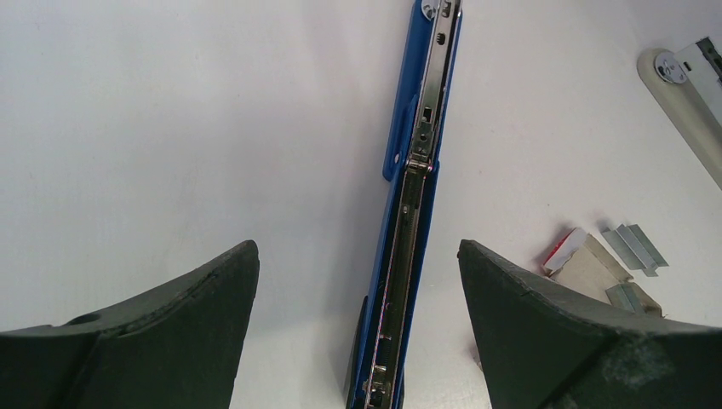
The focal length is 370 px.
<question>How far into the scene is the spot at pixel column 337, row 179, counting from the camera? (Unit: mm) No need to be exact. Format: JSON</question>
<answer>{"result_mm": 226}</answer>
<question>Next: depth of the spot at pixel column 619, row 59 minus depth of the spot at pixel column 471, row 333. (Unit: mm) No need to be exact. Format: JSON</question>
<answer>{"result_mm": 74}</answer>
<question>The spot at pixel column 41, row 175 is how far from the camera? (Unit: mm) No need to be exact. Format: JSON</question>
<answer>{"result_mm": 199}</answer>
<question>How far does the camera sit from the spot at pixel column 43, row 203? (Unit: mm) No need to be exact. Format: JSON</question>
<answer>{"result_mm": 195}</answer>
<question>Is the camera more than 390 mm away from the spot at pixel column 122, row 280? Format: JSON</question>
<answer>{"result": false}</answer>
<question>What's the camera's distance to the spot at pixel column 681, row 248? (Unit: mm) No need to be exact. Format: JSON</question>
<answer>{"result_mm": 255}</answer>
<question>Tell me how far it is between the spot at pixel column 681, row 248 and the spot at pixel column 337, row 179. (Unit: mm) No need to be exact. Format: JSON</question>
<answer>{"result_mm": 246}</answer>
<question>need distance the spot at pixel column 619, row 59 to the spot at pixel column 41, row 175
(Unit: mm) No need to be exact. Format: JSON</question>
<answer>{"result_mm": 404}</answer>
